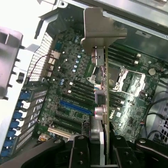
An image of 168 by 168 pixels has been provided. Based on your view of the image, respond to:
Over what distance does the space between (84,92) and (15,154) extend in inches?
8.51

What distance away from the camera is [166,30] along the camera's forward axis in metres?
0.23

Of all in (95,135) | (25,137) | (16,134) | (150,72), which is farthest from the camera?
(150,72)

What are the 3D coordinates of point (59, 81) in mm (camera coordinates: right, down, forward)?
(-69, -6, 392)

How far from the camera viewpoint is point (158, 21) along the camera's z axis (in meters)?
0.39

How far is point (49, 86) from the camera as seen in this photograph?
0.39 m

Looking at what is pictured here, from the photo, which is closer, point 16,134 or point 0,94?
point 16,134

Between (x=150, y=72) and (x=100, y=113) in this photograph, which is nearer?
(x=100, y=113)

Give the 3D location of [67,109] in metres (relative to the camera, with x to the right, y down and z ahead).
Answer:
(-0.047, 0.073, 0.392)

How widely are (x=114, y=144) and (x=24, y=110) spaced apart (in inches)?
9.49

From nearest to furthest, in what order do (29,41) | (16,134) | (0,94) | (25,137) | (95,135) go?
(95,135), (29,41), (16,134), (25,137), (0,94)

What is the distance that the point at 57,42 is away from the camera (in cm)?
38.0

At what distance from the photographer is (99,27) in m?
0.10

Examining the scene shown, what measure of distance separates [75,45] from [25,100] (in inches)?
7.80

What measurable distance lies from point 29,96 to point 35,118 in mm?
110

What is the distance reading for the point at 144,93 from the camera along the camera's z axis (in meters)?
0.36

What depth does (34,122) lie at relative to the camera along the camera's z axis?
1.242 ft

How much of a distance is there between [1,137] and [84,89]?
0.711 feet

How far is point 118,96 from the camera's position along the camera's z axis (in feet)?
1.25

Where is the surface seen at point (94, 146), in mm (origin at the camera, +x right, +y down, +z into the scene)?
(9, 50, 108)

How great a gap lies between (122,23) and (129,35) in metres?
0.07

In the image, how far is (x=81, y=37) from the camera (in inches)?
15.12

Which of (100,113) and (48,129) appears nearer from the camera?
(100,113)
